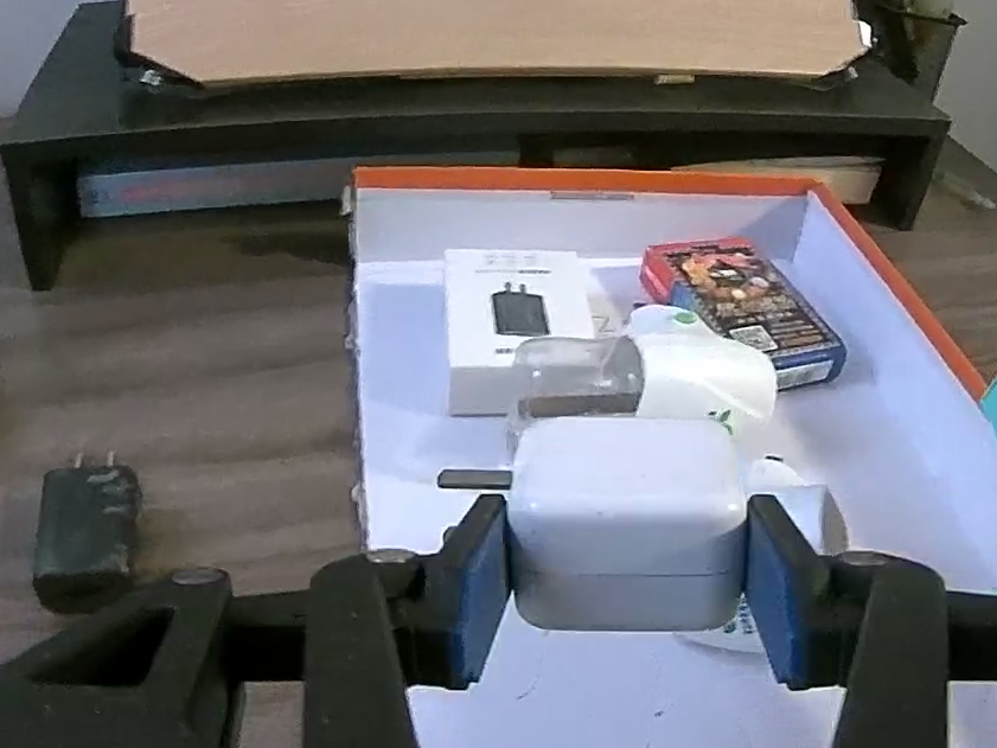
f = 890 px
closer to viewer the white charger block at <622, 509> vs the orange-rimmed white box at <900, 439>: the white charger block
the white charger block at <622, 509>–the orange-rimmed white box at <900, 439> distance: 25.0 centimetres
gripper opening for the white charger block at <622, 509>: 3.7 centimetres
